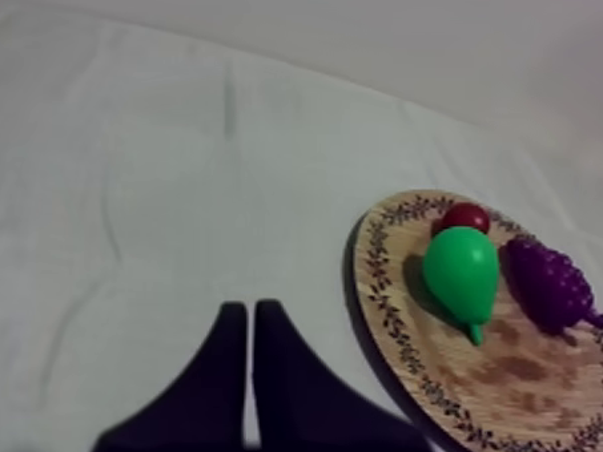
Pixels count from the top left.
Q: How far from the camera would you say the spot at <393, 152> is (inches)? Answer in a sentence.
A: The distance between the lens and the spot at <393, 152> is 22.9 in.
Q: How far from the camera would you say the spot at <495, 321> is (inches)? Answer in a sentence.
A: The distance between the lens and the spot at <495, 321> is 16.4 in.
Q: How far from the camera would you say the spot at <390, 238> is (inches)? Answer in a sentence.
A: The distance between the lens and the spot at <390, 238> is 17.5 in.
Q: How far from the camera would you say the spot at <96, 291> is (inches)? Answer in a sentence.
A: The distance between the lens and the spot at <96, 291> is 12.6 in.
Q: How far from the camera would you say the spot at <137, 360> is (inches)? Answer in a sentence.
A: The distance between the lens and the spot at <137, 360> is 11.7 in.
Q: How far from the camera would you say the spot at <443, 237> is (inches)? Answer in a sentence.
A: The distance between the lens and the spot at <443, 237> is 15.4 in.
